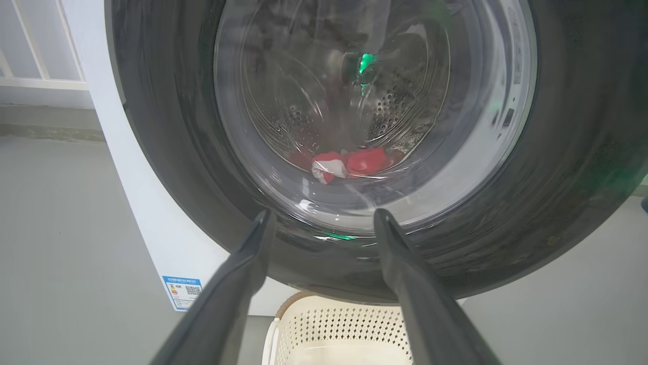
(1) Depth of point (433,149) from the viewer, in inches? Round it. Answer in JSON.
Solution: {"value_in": 14}
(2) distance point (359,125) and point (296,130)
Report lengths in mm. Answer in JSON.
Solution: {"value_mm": 96}
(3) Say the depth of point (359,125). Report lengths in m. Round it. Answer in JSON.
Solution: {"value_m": 0.37}
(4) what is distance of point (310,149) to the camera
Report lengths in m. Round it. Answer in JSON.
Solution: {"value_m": 0.40}
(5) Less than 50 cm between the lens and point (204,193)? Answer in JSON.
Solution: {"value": true}
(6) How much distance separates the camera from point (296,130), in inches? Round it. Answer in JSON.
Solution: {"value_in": 15}
